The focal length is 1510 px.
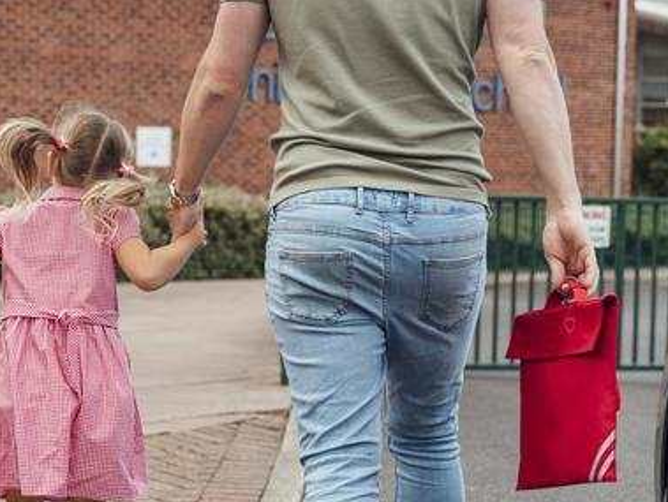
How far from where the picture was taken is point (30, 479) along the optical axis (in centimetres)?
359

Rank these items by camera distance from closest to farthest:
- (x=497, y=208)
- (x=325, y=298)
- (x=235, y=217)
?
(x=325, y=298) < (x=497, y=208) < (x=235, y=217)

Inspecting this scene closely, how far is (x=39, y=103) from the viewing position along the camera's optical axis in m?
23.0

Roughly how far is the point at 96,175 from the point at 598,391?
4.58 feet

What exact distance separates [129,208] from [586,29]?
79.9ft

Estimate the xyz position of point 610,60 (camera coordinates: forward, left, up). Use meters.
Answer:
(27.65, -5.08, 3.50)

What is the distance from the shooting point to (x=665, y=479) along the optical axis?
169 inches

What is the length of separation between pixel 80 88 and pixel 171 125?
1.59m

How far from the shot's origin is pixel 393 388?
10.7 feet

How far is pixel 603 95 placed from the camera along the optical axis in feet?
90.8

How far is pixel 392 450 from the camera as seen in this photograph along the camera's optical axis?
131 inches

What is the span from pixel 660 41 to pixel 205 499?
2816 cm

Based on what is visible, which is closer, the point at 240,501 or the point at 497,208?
the point at 240,501

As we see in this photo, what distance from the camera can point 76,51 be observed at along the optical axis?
75.7 ft

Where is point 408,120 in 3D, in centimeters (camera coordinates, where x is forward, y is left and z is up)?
(305, -15, 26)

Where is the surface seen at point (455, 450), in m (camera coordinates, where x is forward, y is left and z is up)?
(3.34, -0.27, -0.44)

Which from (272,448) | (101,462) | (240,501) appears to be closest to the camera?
(101,462)

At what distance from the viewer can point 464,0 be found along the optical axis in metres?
3.09

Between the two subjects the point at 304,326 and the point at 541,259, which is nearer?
the point at 304,326

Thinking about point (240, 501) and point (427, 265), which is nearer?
point (427, 265)

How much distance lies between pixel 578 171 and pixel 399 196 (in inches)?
981

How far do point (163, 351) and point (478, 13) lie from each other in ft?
27.6

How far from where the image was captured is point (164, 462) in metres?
6.61
